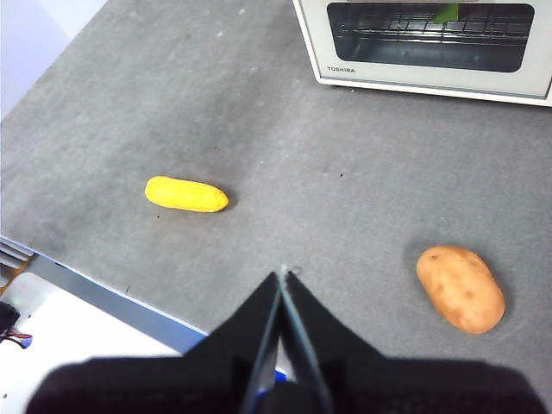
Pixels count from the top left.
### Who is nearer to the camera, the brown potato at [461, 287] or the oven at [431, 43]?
brown potato

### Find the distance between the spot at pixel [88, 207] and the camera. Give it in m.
0.637

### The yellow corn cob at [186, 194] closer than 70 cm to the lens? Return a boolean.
True

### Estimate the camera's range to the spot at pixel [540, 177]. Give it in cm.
44.6

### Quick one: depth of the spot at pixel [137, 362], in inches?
2.2

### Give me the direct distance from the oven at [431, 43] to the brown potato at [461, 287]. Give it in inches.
12.9

